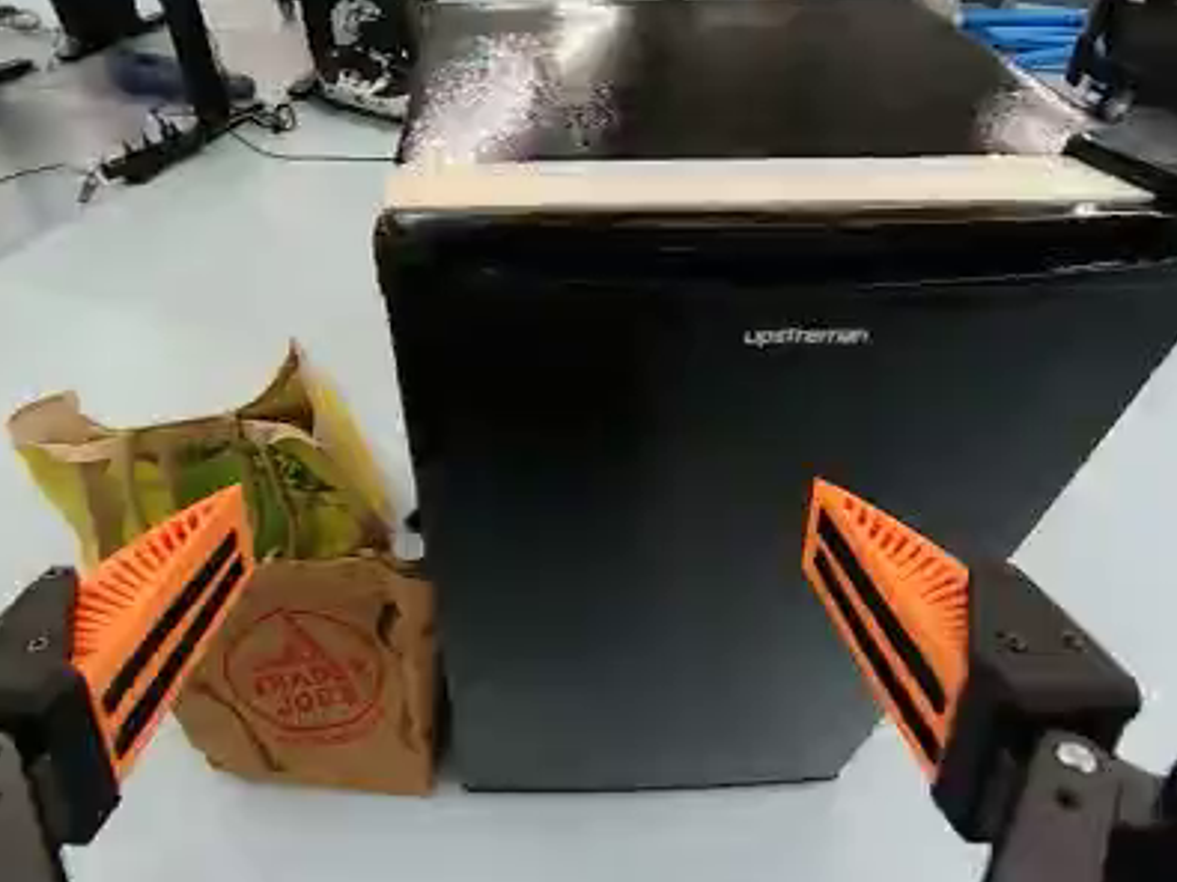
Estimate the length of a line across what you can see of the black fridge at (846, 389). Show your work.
True size: about 44.5 cm
Edge pixels: (402, 403), (1146, 381)
Apparent size = sqrt((1146 - 402)^2 + (403 - 381)^2) = 744 px
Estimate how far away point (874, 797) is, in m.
0.854
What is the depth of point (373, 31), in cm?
235.9
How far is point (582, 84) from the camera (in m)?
0.494
